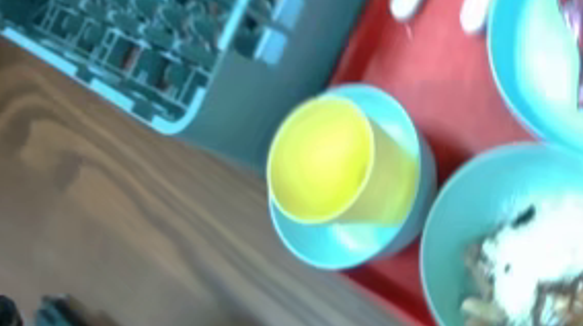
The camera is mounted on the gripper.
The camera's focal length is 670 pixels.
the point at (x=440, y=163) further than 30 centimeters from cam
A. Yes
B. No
A
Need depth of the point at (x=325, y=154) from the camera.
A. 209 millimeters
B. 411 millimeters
B
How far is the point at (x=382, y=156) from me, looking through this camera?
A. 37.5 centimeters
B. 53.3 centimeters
A
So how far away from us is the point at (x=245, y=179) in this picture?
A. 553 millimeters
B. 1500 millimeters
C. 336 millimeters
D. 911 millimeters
A
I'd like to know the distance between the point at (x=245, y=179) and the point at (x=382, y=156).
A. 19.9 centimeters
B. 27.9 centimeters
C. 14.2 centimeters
A
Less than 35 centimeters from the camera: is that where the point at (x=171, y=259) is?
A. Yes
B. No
B
